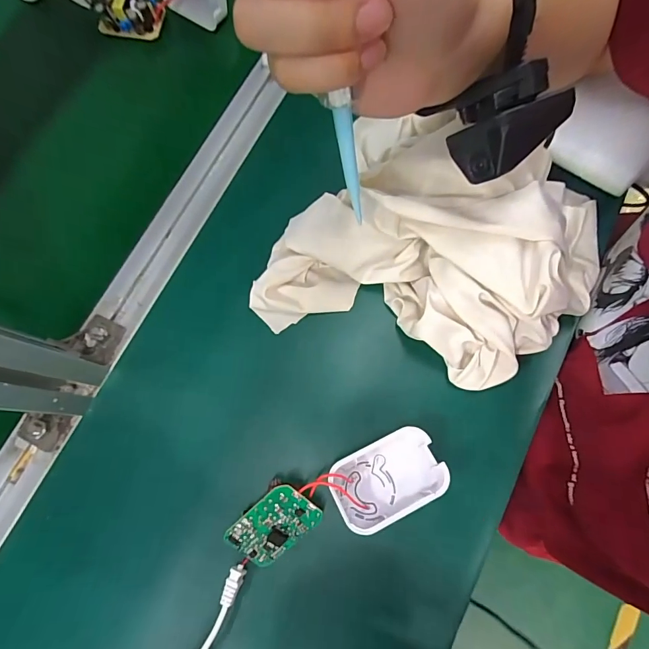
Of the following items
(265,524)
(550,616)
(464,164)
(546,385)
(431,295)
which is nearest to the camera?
(464,164)

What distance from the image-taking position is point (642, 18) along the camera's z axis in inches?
10.01

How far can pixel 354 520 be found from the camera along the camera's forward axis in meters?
0.251

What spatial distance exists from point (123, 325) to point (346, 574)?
24.7cm

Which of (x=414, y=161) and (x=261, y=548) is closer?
(x=261, y=548)

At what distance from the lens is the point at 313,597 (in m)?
0.257

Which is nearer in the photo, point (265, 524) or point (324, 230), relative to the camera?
point (265, 524)

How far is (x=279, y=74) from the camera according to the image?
0.504 ft

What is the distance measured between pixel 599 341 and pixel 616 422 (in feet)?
0.198

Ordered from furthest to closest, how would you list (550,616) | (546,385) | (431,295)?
(550,616) > (546,385) > (431,295)

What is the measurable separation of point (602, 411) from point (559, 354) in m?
0.052

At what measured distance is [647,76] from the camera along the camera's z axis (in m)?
0.263

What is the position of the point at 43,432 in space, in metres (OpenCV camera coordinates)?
(-0.202, 0.078, 0.276)

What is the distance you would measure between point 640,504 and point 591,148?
10.05 inches

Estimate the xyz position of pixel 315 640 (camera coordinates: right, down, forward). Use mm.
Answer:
(-6, 208, 249)

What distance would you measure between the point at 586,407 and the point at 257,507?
261 mm

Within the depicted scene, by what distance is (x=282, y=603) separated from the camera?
257mm

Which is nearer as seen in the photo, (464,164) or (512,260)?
(464,164)

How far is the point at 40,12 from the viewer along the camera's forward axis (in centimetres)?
42.3

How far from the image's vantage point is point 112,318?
30.9 cm

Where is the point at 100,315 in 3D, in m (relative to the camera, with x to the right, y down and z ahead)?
(-0.177, -0.006, 0.308)

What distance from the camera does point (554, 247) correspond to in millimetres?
249

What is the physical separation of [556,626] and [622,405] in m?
1.017
